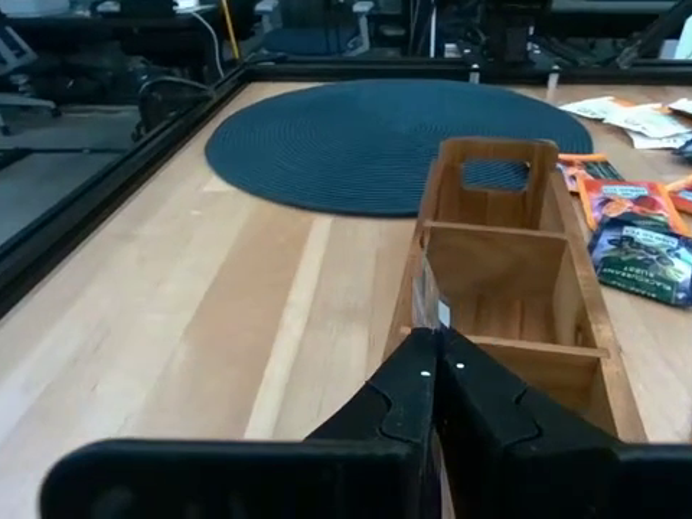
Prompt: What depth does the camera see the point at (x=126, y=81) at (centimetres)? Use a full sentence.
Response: The point at (x=126, y=81) is at a depth of 350.1 centimetres.

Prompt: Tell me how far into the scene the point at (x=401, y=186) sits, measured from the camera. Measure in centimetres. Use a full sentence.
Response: The z-distance from the camera to the point at (x=401, y=186) is 36.5 centimetres.

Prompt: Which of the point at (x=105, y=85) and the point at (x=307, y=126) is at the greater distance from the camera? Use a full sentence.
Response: In this photo, of the point at (x=105, y=85) and the point at (x=307, y=126), the more distant one is the point at (x=105, y=85).

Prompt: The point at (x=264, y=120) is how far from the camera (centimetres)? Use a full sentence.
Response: The picture puts the point at (x=264, y=120) at a depth of 51.2 centimetres.

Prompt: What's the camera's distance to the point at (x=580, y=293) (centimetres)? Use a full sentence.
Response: The estimated depth of the point at (x=580, y=293) from the camera is 17.7 centimetres.

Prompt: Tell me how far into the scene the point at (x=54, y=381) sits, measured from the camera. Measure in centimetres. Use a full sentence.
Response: Seen from the camera, the point at (x=54, y=381) lies at a depth of 22.0 centimetres.

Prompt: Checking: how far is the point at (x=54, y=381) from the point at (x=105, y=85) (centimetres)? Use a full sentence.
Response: The point at (x=54, y=381) and the point at (x=105, y=85) are 390.0 centimetres apart.

